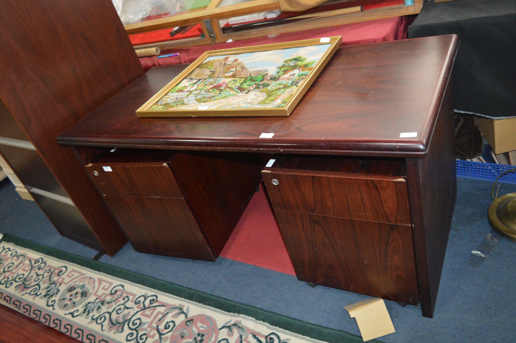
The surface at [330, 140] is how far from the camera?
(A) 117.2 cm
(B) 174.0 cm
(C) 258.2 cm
B
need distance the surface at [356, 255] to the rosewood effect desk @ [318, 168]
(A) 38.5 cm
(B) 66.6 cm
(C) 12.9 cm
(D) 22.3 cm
A
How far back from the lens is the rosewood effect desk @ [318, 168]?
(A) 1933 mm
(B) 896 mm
A
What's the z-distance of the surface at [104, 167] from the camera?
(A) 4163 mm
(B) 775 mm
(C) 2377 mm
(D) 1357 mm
C
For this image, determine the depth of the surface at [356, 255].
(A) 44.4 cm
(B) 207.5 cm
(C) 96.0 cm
B
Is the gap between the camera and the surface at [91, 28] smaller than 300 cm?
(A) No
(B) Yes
B
